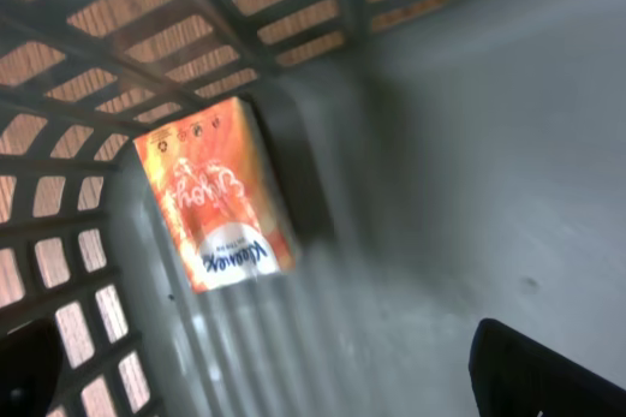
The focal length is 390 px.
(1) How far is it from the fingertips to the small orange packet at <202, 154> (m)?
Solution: 0.090 metres
